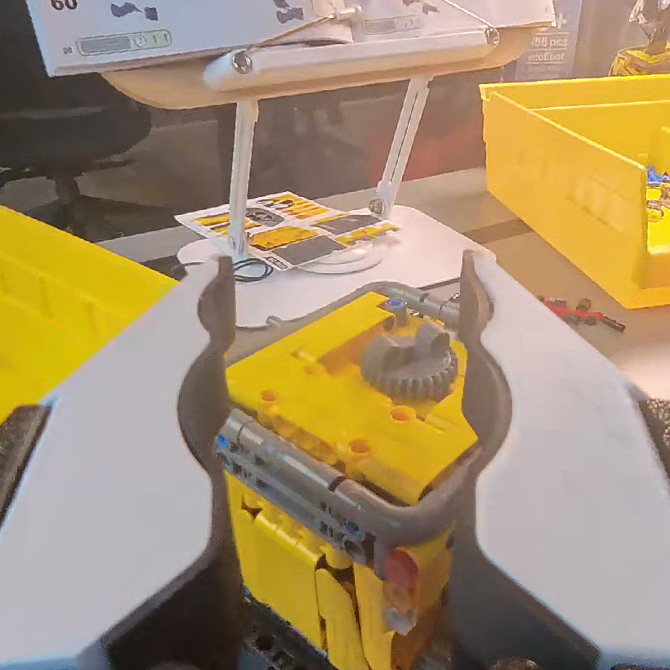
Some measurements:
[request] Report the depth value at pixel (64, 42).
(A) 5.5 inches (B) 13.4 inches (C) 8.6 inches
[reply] (B) 13.4 inches
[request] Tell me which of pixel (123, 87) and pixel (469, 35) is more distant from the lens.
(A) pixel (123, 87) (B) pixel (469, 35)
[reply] (B) pixel (469, 35)
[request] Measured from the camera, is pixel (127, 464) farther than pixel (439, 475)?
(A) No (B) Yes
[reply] (A) No
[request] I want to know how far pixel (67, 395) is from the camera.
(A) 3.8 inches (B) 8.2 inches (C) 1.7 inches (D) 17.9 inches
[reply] (A) 3.8 inches
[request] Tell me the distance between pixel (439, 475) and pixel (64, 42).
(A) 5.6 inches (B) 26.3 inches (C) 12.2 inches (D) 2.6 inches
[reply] (C) 12.2 inches
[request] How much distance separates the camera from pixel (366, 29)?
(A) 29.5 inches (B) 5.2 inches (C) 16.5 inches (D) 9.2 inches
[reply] (C) 16.5 inches
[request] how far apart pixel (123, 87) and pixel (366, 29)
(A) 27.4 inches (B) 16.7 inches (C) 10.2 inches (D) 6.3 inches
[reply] (D) 6.3 inches
